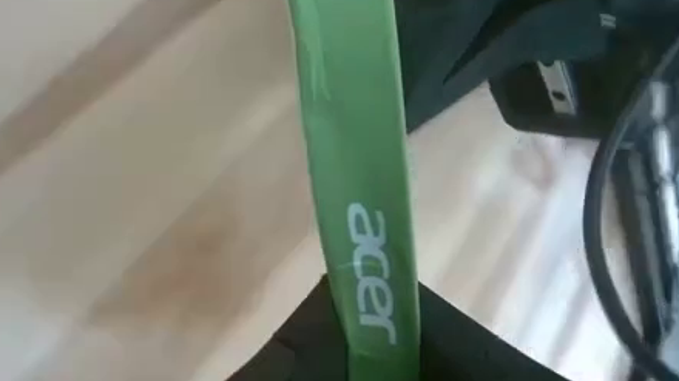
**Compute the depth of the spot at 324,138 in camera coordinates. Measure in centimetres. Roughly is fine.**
7

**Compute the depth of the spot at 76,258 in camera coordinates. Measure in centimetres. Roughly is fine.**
14

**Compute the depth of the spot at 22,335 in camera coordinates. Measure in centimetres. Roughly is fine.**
13

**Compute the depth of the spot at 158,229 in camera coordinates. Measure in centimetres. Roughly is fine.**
16

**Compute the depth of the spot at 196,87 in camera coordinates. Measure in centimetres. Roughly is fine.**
16

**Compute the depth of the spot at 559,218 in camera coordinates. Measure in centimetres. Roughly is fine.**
35

